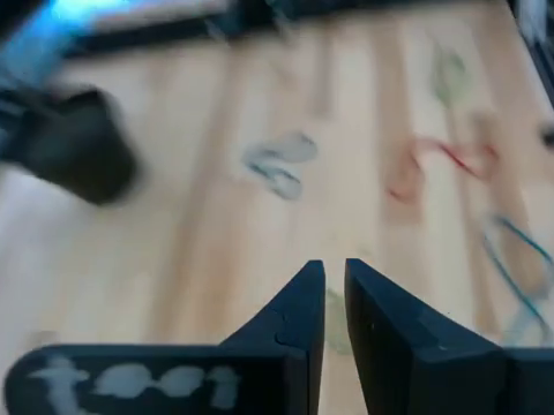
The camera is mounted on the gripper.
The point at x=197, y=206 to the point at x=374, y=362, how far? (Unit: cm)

About 36.9 centimeters.

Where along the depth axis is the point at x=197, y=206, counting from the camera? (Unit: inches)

About 16.8 inches from the camera.

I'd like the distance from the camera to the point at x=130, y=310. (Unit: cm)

Close to 37.1 centimeters.

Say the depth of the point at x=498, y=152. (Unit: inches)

Looks like 14.2 inches.

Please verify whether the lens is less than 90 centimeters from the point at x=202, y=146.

Yes

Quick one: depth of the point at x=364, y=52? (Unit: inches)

Depth: 20.1 inches.

